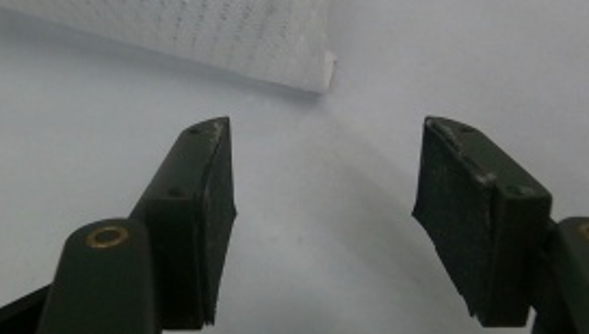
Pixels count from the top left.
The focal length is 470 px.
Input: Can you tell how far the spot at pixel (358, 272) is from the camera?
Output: about 13.0 cm
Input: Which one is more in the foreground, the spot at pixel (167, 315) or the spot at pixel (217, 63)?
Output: the spot at pixel (167, 315)
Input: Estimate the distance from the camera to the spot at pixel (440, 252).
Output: about 9.3 cm
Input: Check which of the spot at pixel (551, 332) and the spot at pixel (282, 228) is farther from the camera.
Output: the spot at pixel (282, 228)
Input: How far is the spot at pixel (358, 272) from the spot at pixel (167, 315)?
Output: about 6.5 cm
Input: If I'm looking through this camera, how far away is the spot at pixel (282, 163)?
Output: about 14.7 cm
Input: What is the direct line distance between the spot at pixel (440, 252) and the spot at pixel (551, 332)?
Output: about 2.7 cm
